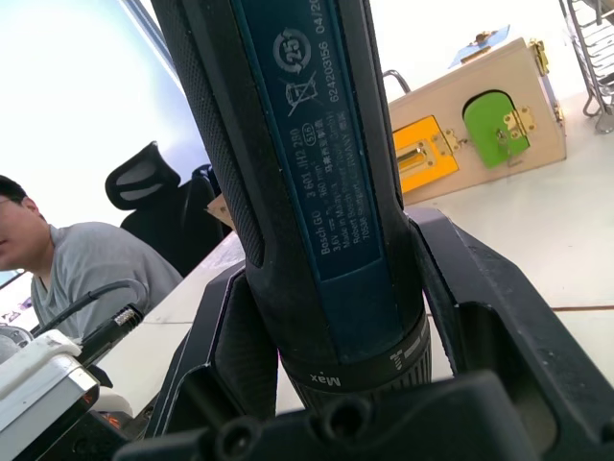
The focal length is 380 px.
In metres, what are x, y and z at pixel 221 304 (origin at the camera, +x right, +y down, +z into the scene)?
(-0.017, 0.015, 0.072)

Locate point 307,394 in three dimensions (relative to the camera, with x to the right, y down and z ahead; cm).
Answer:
(-0.1, 3.7, 8.3)

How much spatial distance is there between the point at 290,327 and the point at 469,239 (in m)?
0.04

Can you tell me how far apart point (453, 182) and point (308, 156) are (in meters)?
0.36

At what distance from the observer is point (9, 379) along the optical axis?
0.11 metres

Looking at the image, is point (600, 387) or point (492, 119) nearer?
point (600, 387)

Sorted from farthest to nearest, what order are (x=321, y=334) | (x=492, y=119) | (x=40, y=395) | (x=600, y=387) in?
(x=492, y=119), (x=40, y=395), (x=321, y=334), (x=600, y=387)

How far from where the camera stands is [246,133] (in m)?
0.06

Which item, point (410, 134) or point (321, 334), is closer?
point (321, 334)

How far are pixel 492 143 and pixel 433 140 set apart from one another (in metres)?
0.05

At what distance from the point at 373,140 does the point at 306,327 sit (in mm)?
37

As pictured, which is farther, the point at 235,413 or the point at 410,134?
the point at 410,134

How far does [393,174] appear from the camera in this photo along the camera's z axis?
0.223ft

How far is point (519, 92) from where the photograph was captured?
327 millimetres

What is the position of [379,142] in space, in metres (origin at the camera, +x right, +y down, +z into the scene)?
(0.011, -0.014, 0.063)

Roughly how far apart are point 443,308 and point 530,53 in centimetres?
33.6

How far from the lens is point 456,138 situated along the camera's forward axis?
0.36 m

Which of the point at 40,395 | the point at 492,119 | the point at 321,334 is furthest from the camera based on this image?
the point at 492,119

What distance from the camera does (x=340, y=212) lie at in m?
0.06

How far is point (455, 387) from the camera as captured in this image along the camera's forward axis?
1.85 inches

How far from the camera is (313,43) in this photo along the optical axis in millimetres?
56

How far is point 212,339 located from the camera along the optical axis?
0.06 meters

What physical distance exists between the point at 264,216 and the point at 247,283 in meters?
0.02
